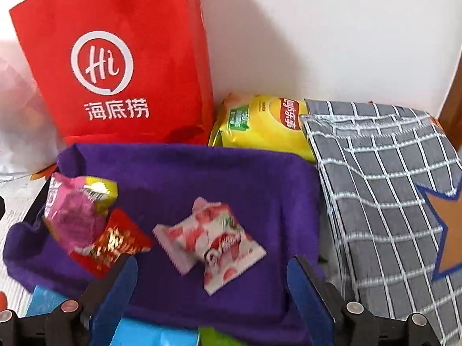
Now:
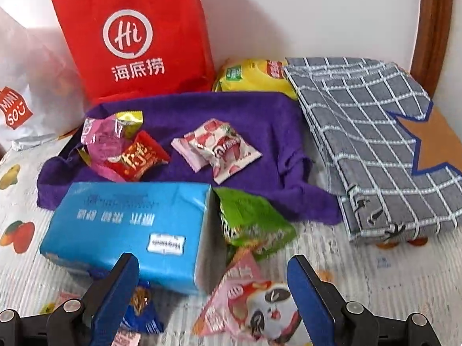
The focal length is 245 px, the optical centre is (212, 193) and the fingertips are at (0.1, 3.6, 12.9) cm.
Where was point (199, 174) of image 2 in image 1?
[187, 280]
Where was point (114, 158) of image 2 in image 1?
[82, 250]
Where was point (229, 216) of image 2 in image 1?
out of view
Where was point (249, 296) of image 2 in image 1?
out of view
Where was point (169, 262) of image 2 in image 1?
out of view
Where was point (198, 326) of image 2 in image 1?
out of view
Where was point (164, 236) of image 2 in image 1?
out of view
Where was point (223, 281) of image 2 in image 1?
out of view
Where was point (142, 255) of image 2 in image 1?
out of view
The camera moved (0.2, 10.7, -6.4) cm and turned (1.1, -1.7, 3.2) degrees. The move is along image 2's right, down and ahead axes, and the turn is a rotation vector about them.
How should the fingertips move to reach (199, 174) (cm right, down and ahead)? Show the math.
In image 1: (187, 280)
Lens distortion: small
With the camera's turn undone = (187, 280) rotated by (-1.1, 1.7, -3.2) degrees = (199, 286)
Disparity in y = 286 - 174 = 112 px
Pixels from centre = 286 - 193 = 93 px
Depth = (focal length * move down - pixels from centre * move ahead) / disparity = (245 * 10.7 - 93 * (-6.4)) / 112 = (2621.5 - (-595.2)) / 112 = 3216.7 / 112 = 28.7 cm
Right of the camera = (x - centre x) * depth / focal length = (199 - 212) * 28.7 / 245 = -1.5 cm
Down from the camera = (y - centre y) * depth / focal length = (174 - 193) * 28.7 / 245 = -2.2 cm
Offset = (right, down, depth) - fingertips = (-1.5, -2.2, 28.7) - (0.1, 3.6, 12.9) = (-1.6, -5.8, 15.8) cm
Would closing now pinch that exact spot? no
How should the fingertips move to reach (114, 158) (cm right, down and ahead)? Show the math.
In image 1: (82, 250)
Lens distortion: too large to triangulate
Estimated depth ~ 27.5 cm
Right of the camera ~ -11.8 cm
Down from the camera ~ -4.2 cm
Offset = (right, down, depth) - fingertips = (-11.8, -4.2, 27.5) - (0.1, 3.6, 12.9) = (-11.9, -7.8, 14.6) cm
Would closing now pinch that exact spot? no
